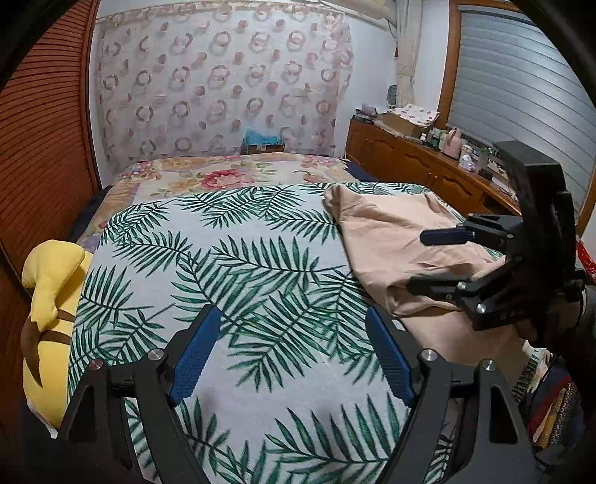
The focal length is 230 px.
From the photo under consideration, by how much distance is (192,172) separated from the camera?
1043 millimetres

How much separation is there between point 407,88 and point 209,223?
223.7 centimetres

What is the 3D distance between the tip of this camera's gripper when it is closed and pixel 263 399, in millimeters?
79

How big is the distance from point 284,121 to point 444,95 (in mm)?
1432

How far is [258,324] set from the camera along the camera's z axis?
193mm

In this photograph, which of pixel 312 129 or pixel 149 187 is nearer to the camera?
pixel 149 187

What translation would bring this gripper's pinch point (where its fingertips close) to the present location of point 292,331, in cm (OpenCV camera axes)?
(0.1, 3.5, 6.2)

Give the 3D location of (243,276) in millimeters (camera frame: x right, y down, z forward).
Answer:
(-50, 26, 233)

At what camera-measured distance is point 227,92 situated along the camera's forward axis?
4.812 ft

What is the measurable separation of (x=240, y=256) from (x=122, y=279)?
0.140 m

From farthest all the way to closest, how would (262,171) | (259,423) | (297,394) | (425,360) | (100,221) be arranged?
1. (262,171)
2. (100,221)
3. (297,394)
4. (259,423)
5. (425,360)

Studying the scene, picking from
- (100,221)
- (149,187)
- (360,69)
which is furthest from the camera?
(360,69)

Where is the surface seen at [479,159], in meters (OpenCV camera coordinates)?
(1.312, -0.635, 1.119)

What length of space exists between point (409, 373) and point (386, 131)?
194.8 centimetres

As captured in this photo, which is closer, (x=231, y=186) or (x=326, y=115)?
(x=231, y=186)

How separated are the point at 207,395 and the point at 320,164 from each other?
1.381 meters

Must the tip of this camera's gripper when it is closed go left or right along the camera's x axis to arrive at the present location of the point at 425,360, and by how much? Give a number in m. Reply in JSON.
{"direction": "right", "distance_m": 0.049}

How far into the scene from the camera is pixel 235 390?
146 millimetres

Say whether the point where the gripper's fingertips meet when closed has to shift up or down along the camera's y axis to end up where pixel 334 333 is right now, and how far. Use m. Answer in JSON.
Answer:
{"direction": "down", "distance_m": 0.039}

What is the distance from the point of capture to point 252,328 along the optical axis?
0.190 m

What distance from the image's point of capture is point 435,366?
0.063 metres

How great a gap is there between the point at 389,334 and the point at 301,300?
0.445 ft

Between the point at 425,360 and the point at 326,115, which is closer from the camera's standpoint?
the point at 425,360

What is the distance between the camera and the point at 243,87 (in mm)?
1477

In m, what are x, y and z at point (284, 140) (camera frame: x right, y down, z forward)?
(-0.069, -0.967, 1.862)

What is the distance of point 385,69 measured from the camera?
5.399 ft

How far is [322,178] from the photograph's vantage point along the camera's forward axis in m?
1.150
